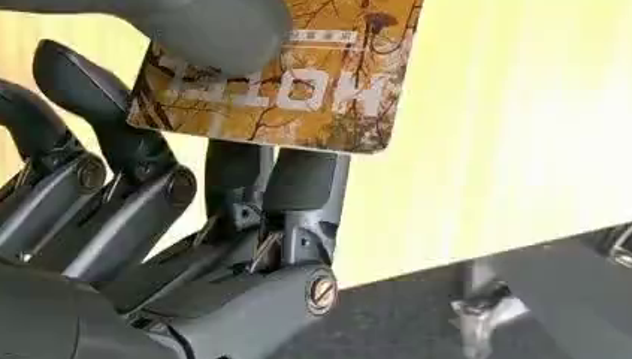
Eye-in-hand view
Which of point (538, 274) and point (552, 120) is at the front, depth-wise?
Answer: point (552, 120)
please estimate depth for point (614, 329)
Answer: about 55 inches
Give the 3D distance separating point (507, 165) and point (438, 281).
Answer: about 50 inches
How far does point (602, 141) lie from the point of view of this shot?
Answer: about 17 inches
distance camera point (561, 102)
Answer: about 16 inches
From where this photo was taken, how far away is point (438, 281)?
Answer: about 64 inches
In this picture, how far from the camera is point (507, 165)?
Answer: about 15 inches
